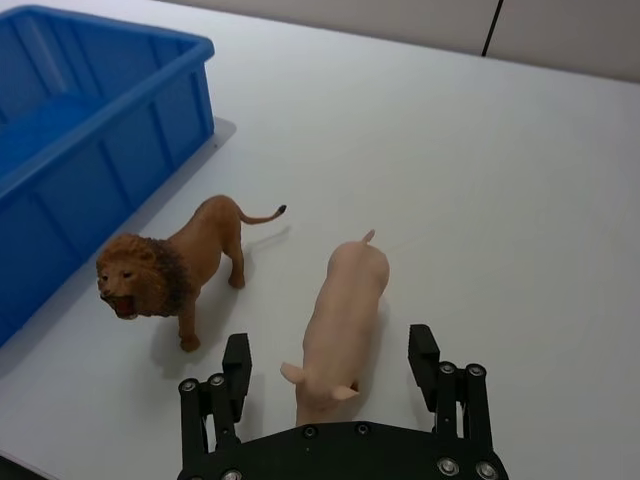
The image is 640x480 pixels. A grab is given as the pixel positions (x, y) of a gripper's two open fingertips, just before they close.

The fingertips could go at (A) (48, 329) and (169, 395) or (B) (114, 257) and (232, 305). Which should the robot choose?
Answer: B

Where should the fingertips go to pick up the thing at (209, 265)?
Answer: [[98, 321], [244, 205]]

